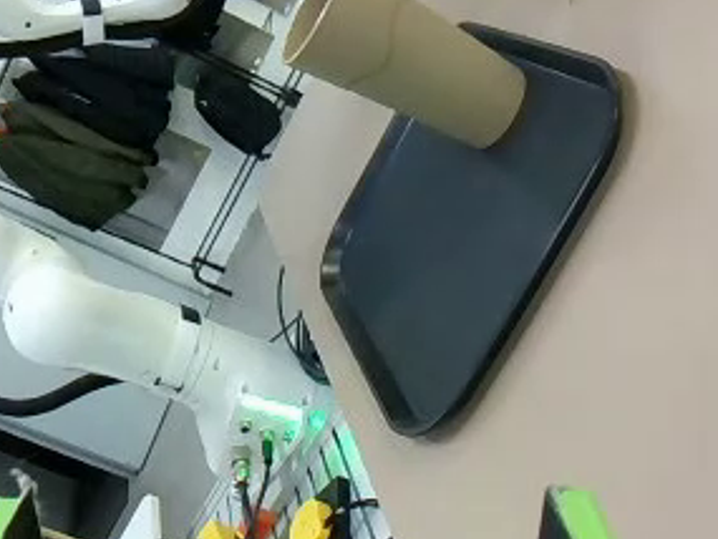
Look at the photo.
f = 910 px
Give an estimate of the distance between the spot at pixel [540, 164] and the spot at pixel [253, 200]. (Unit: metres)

4.104 metres.

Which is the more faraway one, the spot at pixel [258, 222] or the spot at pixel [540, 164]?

The spot at pixel [258, 222].

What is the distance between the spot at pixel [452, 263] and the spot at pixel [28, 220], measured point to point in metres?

4.063 metres.

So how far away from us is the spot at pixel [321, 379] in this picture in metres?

1.081 metres.

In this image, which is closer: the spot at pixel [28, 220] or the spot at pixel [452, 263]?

The spot at pixel [452, 263].

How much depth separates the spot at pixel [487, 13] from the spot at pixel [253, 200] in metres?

3.858 metres.

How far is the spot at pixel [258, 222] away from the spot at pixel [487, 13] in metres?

3.829 metres.

